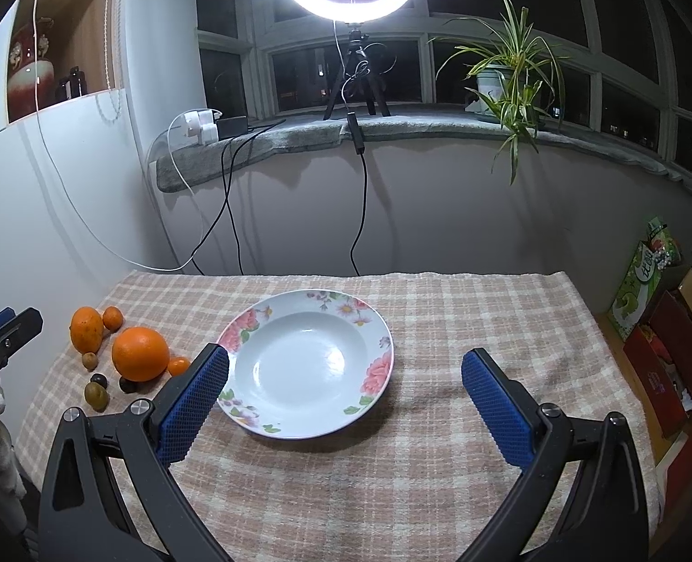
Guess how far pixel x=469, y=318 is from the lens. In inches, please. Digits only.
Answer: 12.3
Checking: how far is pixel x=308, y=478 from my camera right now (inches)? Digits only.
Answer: 7.1
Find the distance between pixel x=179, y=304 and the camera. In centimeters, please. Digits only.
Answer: 37.7
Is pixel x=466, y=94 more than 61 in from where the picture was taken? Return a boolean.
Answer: false
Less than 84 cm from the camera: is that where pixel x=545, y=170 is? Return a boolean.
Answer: true
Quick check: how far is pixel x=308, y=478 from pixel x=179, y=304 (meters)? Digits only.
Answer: 0.320
